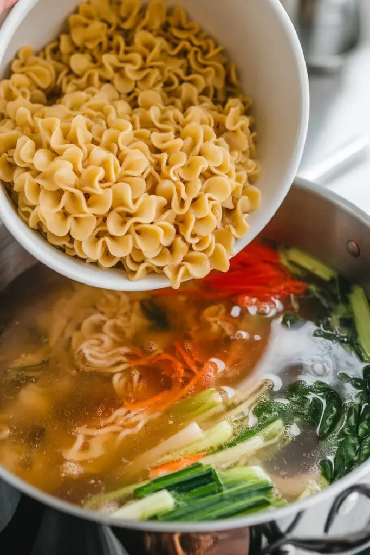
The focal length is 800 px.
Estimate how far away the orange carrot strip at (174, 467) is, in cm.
45.9
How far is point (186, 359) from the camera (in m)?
0.516
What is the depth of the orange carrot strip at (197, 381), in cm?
50.1
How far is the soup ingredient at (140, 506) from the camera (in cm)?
42.4
